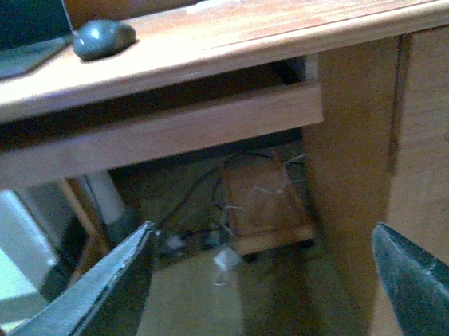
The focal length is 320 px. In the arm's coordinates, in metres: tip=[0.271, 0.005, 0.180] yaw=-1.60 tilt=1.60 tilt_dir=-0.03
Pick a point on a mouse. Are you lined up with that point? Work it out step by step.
Mouse: pixel (104, 37)
Going straight down, the gripper lands at: (261, 235)
Gap right in the picture ≈ -0.158 m
Gap up in the picture ≈ 0.318 m
Picture right, in the arm's axes = (cos(yaw), sin(yaw)) = (cos(-1.60), sin(-1.60)) = (-0.029, -1.000)
Picture up, in the arm's axes = (-sin(yaw), cos(yaw)) = (1.000, -0.029)
Move = gap right × picture right + gap up × picture up = -0.158 × (-0.029, -1.000) + 0.318 × (1.000, -0.029) = (0.323, 0.149) m
New position = tip + move = (0.271, 0.005) + (0.323, 0.149) = (0.594, 0.154) m
Length of the move = √(0.323² + 0.149²) = 0.356 m
Lined up (within 0.02 m)? 0.356 ≥ 0.02, so no
